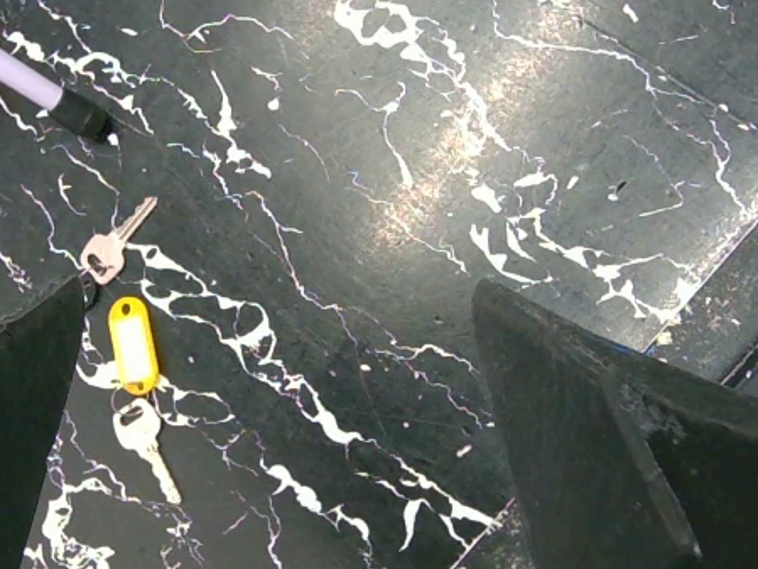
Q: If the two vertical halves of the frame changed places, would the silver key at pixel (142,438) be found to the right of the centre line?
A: yes
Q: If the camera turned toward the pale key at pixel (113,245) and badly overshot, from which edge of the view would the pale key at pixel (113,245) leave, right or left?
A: right
